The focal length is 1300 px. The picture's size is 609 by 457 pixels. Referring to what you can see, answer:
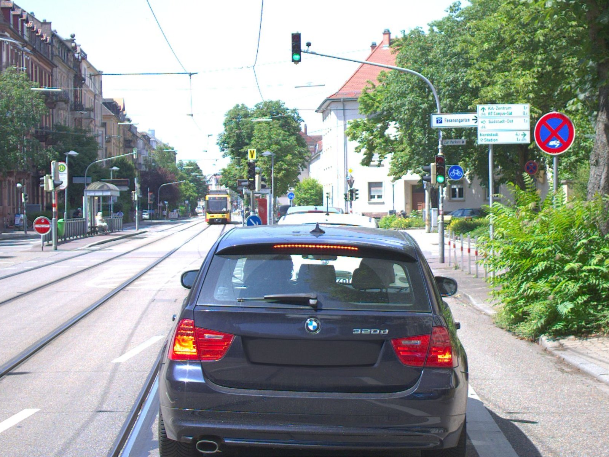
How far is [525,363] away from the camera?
45.6 ft

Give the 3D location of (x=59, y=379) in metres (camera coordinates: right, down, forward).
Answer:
(-2.19, 1.34, 11.68)

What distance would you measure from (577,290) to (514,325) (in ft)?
6.92

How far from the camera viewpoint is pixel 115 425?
9.19 m

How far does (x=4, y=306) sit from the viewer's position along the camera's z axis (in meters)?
20.7

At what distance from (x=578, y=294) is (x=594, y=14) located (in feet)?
11.4

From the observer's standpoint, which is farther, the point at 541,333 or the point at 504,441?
the point at 541,333

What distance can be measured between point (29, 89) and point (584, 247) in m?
67.2

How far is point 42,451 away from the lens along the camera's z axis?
8.23 meters

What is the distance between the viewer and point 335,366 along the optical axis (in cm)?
674

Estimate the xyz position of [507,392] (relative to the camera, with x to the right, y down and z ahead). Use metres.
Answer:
(1.77, 1.42, 11.32)

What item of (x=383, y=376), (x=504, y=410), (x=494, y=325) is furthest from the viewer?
(x=494, y=325)

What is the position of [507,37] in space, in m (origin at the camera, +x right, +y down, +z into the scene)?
(6.99, -6.54, 44.94)

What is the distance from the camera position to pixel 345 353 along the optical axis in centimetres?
673

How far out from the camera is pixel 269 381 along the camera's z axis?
6.85 m

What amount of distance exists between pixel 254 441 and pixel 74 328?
10353 mm

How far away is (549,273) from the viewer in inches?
657

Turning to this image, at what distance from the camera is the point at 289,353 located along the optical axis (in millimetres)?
6733

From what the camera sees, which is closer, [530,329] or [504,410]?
[504,410]

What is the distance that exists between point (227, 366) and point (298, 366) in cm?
37

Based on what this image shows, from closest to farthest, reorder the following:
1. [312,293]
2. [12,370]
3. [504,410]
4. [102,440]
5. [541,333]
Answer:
[312,293], [102,440], [504,410], [12,370], [541,333]

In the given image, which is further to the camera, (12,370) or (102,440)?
(12,370)

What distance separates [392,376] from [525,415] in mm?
3732
